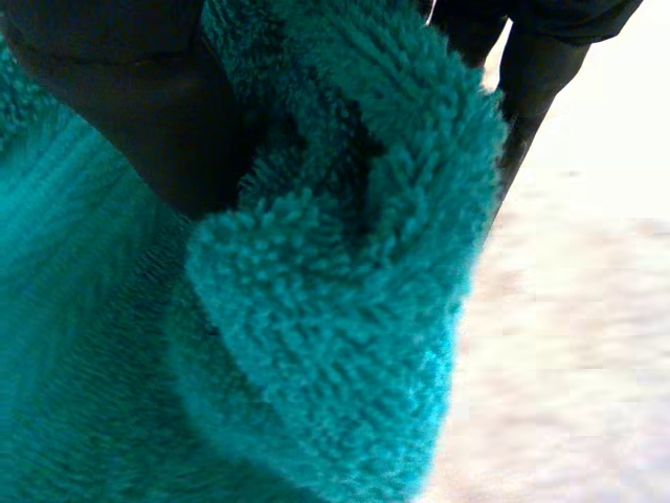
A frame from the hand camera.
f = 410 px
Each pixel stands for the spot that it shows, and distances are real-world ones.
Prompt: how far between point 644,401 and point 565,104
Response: In the real scene, point 644,401 and point 565,104 are separated by 40.3 cm, point to point.

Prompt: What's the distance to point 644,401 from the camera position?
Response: Looking through the camera, point 644,401 is about 47.5 cm away.

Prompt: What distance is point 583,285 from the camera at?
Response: The depth at point 583,285 is 52.0 cm.

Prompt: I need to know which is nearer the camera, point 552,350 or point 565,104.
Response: Out of point 552,350 and point 565,104, closest to the camera is point 552,350.

